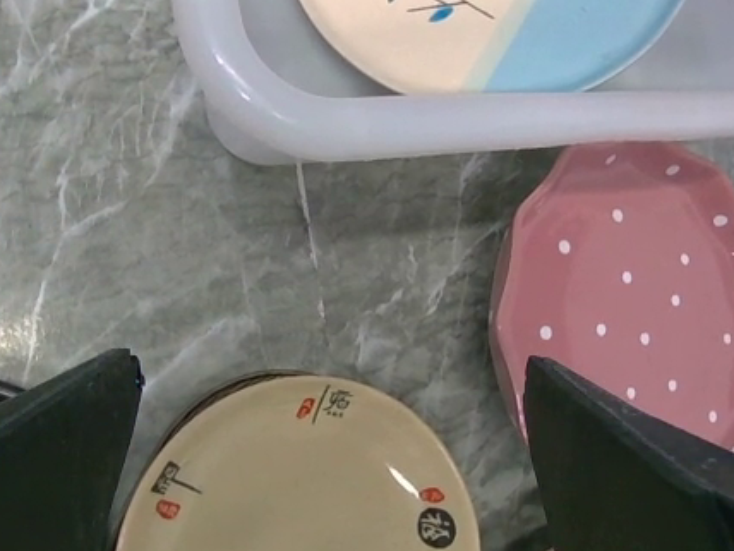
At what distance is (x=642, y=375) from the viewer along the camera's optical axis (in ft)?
1.098

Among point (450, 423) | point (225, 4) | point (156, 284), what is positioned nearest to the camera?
point (225, 4)

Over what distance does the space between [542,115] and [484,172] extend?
0.461ft

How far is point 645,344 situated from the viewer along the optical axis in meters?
0.339

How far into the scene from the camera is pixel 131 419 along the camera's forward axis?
143 mm

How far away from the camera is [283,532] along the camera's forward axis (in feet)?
0.913

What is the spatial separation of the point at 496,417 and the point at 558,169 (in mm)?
132

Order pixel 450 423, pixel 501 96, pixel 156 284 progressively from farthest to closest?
pixel 450 423 > pixel 156 284 > pixel 501 96

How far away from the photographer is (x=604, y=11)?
0.340 metres

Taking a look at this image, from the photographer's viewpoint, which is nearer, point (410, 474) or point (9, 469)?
point (9, 469)

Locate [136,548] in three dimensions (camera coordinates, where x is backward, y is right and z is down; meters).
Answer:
(-0.247, -0.086, 0.102)

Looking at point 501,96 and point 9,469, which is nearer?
point 9,469

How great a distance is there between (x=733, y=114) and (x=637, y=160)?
0.241ft

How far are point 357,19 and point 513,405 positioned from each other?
0.672ft

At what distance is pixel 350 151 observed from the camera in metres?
0.208

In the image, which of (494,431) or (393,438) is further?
(494,431)

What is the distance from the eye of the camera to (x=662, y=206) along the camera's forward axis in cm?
35.7

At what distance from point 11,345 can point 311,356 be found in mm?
129

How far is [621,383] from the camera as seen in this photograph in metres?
0.328

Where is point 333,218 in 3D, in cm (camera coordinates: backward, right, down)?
(-33.4, -1.7, -2.8)

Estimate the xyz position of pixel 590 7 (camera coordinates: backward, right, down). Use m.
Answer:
(-0.342, 0.113, -0.135)

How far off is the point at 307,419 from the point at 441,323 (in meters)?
0.096

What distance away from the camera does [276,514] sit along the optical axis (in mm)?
279
